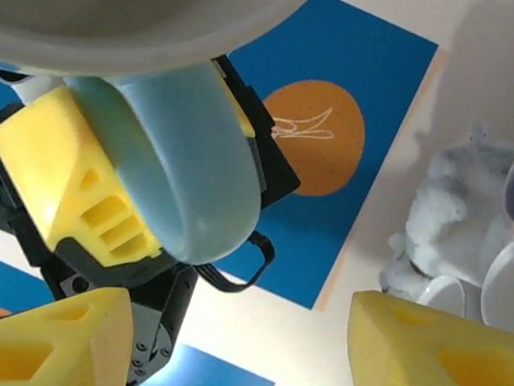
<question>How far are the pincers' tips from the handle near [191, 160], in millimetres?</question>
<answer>34 millimetres.</answer>
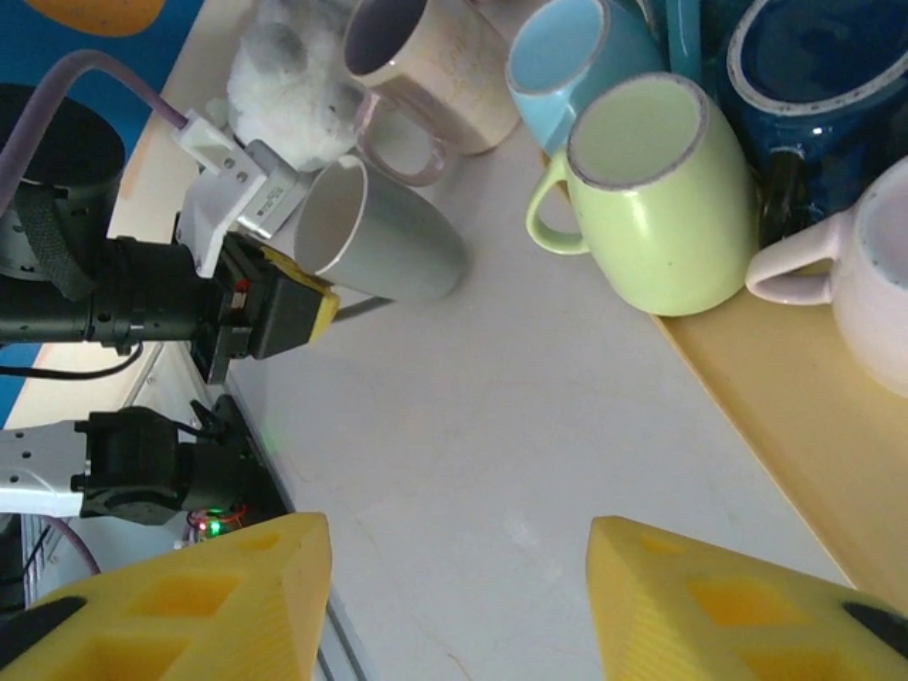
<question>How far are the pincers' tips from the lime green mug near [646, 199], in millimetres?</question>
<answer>173 millimetres.</answer>
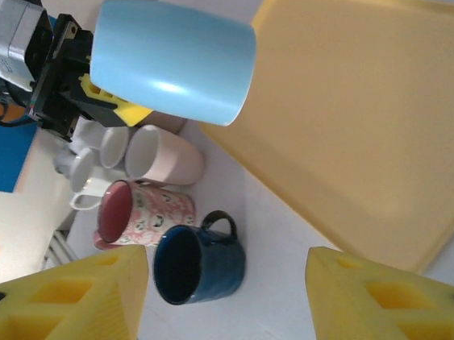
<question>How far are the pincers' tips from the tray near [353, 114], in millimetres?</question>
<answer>315 millimetres.</answer>
